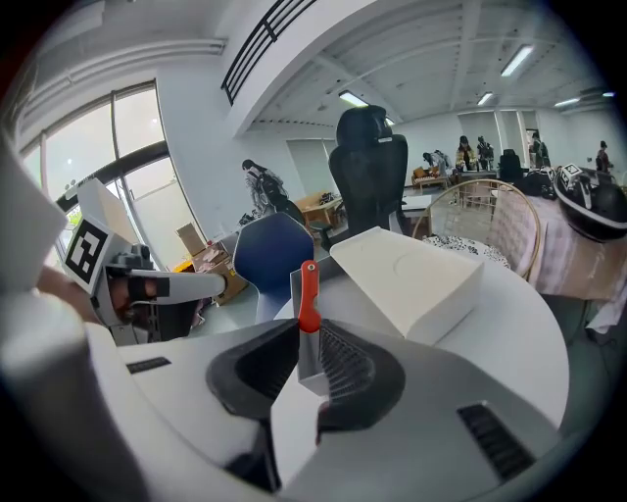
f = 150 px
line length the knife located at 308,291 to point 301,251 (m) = 0.69
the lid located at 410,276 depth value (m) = 0.17
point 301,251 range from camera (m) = 0.80
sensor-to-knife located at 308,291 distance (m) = 0.12
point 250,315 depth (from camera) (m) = 1.45
